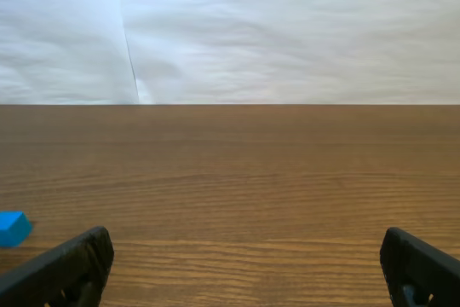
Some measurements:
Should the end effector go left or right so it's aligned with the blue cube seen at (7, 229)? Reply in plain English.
Measured against the claw, the blue cube seen at (7, 229) lies left.
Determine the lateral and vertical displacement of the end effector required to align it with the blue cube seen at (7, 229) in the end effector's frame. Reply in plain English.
To line the gripper up with the blue cube seen at (7, 229) in its own frame, it should move 25.5 cm left and 13.3 cm down.
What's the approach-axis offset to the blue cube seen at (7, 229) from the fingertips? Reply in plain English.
Counting only the direction the gripper points, the blue cube seen at (7, 229) is ahead of the jaw tips by 14.3 cm.
